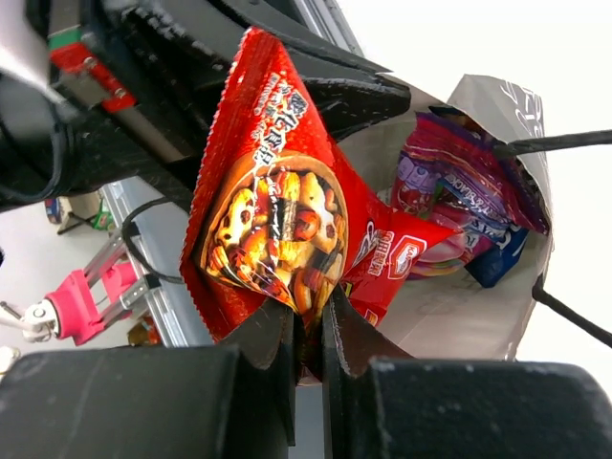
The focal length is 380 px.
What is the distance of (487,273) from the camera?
0.262 metres

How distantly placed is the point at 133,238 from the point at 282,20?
664 millimetres

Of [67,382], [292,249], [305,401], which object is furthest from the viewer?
[305,401]

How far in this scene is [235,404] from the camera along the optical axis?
0.037 m

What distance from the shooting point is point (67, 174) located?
0.415ft

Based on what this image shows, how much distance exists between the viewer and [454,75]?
33.6 centimetres

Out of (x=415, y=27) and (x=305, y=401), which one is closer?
(x=415, y=27)

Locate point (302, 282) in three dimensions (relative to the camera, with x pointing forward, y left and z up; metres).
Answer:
(0.102, 0.003, -0.013)

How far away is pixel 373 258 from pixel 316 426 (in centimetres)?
42.4

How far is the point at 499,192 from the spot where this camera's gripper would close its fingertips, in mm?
131

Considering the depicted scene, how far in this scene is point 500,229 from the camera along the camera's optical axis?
0.759 ft

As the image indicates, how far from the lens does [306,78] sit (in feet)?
0.448

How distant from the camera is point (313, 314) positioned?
105 mm

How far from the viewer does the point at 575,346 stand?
0.319 metres

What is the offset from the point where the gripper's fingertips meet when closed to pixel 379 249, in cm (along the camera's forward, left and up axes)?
(0.5, -2.8, 1.2)

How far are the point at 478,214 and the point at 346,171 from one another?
13.2 cm

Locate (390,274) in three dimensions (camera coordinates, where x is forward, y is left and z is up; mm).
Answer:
(155, -32, -16)

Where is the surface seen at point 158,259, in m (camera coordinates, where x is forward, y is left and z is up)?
(0.701, 0.291, -0.045)

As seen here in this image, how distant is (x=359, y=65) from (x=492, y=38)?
0.227 m

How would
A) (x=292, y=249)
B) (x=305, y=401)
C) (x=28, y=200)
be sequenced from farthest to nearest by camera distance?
(x=305, y=401) → (x=28, y=200) → (x=292, y=249)

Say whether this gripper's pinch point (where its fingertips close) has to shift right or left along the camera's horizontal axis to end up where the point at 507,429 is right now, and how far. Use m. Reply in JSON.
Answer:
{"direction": "right", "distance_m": 0.017}

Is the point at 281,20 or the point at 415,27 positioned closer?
the point at 281,20

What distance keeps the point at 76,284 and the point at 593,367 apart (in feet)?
3.008

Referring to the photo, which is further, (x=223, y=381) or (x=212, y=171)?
(x=212, y=171)

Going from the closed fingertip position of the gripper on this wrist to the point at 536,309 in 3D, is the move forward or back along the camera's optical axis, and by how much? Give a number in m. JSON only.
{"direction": "forward", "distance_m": 0.181}

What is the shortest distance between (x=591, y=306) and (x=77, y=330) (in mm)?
912

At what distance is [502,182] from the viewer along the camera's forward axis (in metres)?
0.210
